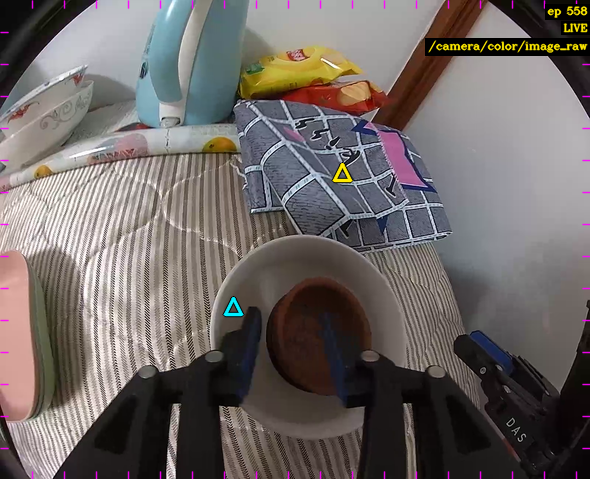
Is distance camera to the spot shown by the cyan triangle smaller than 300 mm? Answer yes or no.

Yes.

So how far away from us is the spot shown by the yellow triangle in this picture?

It's 223 mm away.

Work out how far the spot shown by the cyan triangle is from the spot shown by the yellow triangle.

About 178 mm, straight-line.

